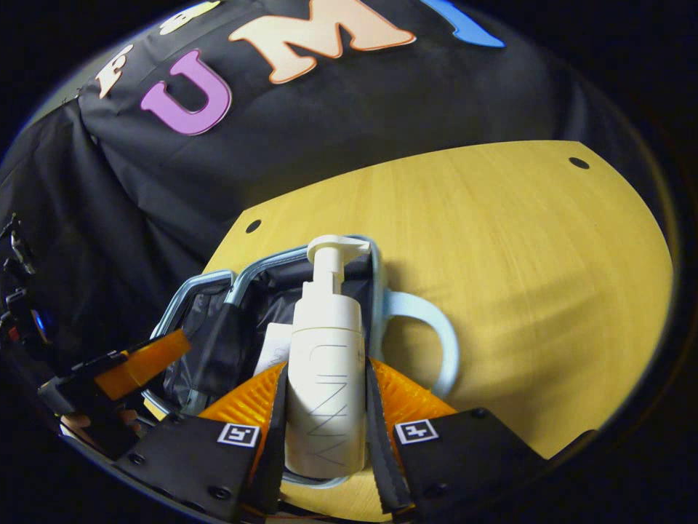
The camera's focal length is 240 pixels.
The Euclidean distance from the pump bottle at (326, 364) to pixel (492, 152) measures 62.1 centimeters.
Relative to the camera, the pump bottle at (326, 364) sits at a depth of 10.9 centimeters.
Of pixel (428, 191) and pixel (230, 321), nearest the camera position is pixel (230, 321).
The estimated depth of pixel (339, 420) from the camera is 9.1 centimeters.
Between pixel (238, 407) and pixel (414, 145), the one more in the foreground is pixel (238, 407).
